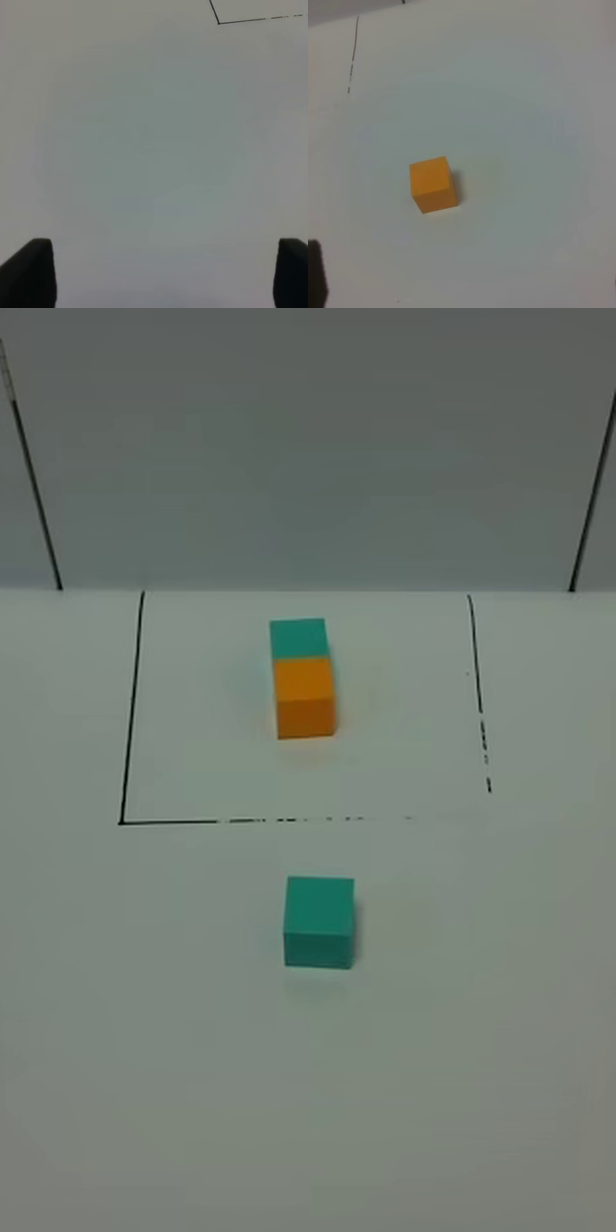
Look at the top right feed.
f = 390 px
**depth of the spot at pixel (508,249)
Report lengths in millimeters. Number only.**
366

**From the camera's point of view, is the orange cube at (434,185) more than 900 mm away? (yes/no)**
No

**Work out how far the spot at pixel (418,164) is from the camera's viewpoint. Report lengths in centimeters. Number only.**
40.0

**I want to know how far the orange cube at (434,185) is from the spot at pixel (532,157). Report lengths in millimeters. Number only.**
120

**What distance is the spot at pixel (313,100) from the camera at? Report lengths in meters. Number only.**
0.567

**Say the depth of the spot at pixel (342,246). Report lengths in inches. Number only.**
15.7

